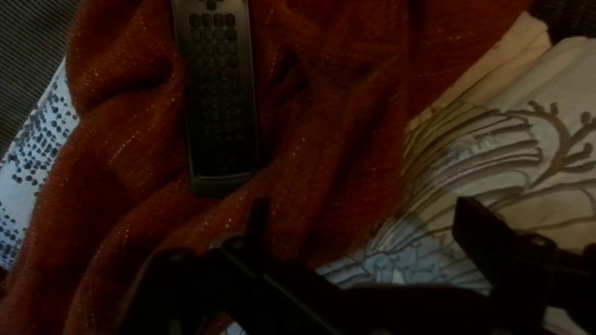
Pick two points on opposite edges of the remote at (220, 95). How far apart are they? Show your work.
Physical size ≈ 4.4 cm
Edges: (186, 99), (254, 93)
Apparent size = √((254 − 186)² + (99 − 93)²) = 68 px
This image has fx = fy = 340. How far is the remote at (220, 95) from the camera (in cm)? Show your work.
Distance = focal length × physical size / apparent size = 340 × 4.4 / 68 = 22.0 cm
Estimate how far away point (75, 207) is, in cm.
24.3
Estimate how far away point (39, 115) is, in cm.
30.0
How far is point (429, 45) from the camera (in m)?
0.20
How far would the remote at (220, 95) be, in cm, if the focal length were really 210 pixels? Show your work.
Distance = focal length × physical size / apparent size = 210 × 4.4 / 68 = 13.6 cm
